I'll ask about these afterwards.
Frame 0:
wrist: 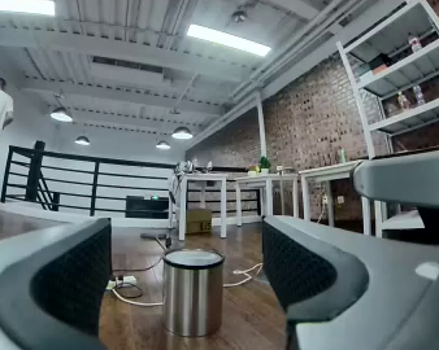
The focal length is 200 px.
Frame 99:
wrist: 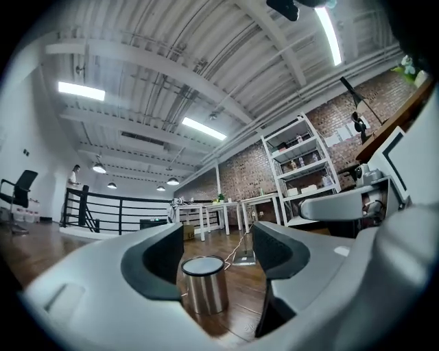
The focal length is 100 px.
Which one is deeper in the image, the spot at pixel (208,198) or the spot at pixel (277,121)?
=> the spot at pixel (208,198)
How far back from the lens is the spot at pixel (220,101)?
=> 1.89 meters
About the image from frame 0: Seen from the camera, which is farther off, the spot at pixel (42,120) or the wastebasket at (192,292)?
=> the spot at pixel (42,120)
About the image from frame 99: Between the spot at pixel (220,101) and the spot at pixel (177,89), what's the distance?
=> 0.97 meters
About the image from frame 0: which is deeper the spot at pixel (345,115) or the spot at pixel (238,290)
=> the spot at pixel (345,115)
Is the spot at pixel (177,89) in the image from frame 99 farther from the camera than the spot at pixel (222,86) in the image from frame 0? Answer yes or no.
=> no
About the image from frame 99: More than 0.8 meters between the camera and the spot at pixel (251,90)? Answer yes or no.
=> yes
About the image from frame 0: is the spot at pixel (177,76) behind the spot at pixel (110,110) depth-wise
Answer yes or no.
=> no
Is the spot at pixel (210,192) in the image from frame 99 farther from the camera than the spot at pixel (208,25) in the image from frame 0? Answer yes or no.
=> yes
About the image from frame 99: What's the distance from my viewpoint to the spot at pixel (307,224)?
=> 1.49 meters
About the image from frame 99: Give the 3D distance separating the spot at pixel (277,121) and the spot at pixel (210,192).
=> 3.48 meters
